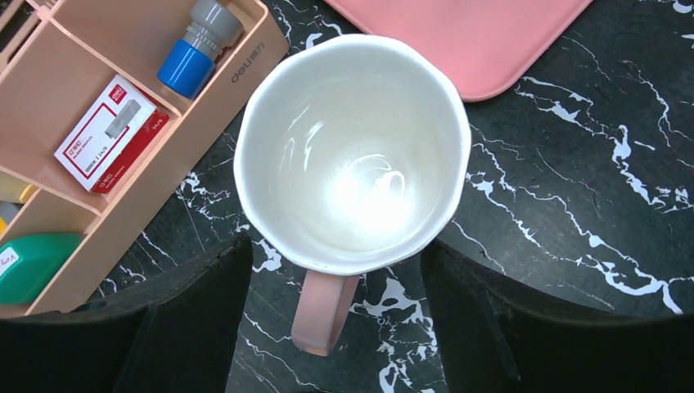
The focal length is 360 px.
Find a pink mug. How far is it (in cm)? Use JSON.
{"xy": [350, 161], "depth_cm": 14.6}
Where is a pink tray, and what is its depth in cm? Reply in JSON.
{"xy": [483, 38], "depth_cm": 22.5}
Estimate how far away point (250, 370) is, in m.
0.234
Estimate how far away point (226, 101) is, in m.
0.233
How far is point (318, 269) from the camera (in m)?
0.116
